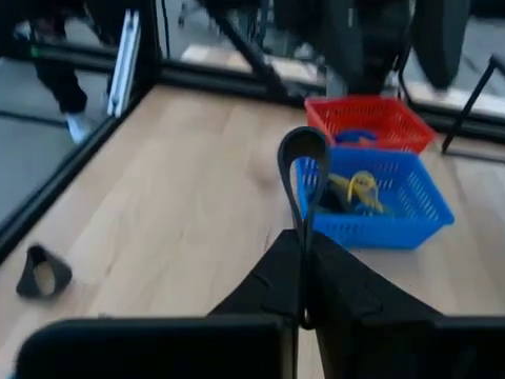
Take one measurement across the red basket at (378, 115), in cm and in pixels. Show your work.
Physical size: about 16.6 cm
Edges: (307, 114), (429, 128)
Size in the image = sqrt((429 - 307)^2 + (128 - 114)^2) = 123 px
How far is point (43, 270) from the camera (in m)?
0.299
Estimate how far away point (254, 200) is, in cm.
40.2
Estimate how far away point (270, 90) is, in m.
0.564
